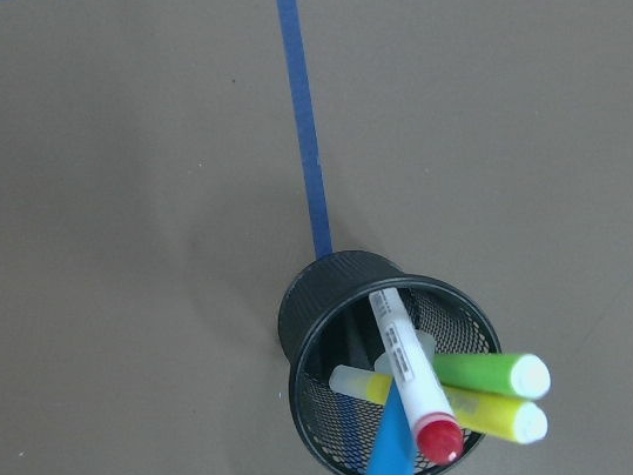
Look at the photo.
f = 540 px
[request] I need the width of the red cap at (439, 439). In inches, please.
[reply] 0.5 inches.
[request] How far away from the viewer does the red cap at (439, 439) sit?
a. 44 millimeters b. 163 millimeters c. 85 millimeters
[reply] b.
